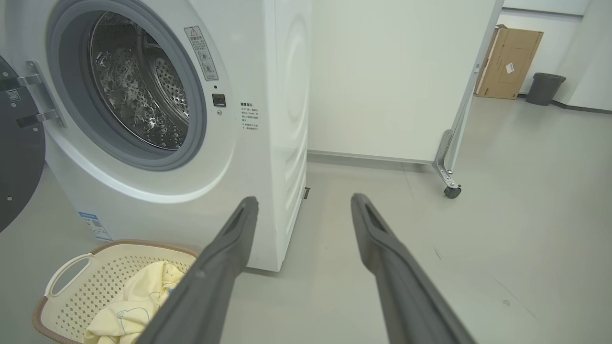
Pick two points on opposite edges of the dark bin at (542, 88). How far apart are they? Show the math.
Actual size ≈ 24.2 cm
Edges: (531, 84), (555, 93)
Apparent size = √((555 − 531)² + (93 − 84)²) = 26 px
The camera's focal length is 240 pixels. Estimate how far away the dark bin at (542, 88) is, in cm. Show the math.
Depth = focal length × actual size ÷ apparent size = 240 × 24.2 ÷ 26 = 223.4 cm
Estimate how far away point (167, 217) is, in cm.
55.4
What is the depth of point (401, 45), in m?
0.83
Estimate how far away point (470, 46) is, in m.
0.81
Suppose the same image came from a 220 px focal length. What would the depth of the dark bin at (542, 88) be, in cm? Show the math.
Depth = focal length × actual size ÷ apparent size = 220 × 24.2 ÷ 26 = 204.8 cm
